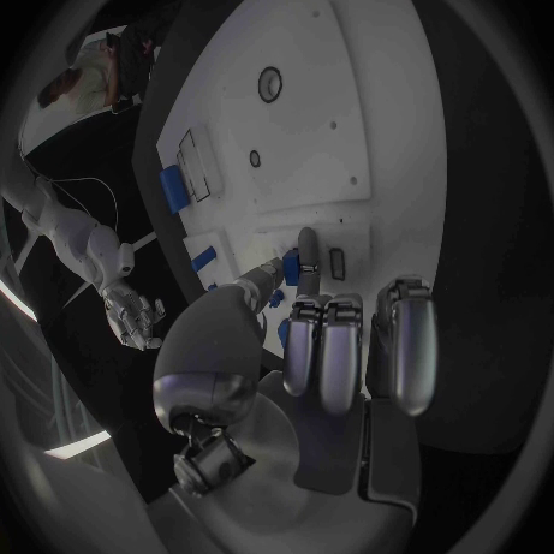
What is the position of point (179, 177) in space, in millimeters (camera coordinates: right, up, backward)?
(-155, 127, -218)

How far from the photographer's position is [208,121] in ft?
0.468

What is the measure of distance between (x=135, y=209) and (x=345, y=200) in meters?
1.836

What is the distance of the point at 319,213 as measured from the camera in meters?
0.125

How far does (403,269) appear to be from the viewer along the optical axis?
99 millimetres

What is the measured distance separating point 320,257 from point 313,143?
0.236 ft

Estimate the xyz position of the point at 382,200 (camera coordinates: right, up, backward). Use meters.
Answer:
(0.069, 0.040, -0.090)

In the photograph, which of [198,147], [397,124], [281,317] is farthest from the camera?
[281,317]

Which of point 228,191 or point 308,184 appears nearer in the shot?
point 308,184

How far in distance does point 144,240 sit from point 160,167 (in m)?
1.414

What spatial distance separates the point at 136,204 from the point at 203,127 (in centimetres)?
168.9

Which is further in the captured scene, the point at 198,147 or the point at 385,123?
the point at 198,147

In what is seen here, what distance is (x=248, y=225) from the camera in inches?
7.30

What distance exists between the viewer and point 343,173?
92mm

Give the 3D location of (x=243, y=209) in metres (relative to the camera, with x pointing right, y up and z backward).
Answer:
(-0.038, 0.060, -0.177)

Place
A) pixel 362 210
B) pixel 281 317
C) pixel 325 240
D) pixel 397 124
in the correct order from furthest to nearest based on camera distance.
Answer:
pixel 281 317 > pixel 325 240 > pixel 362 210 > pixel 397 124

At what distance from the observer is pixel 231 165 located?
0.156 meters

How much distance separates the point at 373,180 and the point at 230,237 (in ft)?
0.602

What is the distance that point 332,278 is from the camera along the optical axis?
0.451ft

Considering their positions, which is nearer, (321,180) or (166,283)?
(321,180)

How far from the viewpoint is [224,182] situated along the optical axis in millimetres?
175

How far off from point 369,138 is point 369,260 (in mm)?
66

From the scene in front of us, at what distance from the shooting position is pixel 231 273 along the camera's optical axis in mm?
245
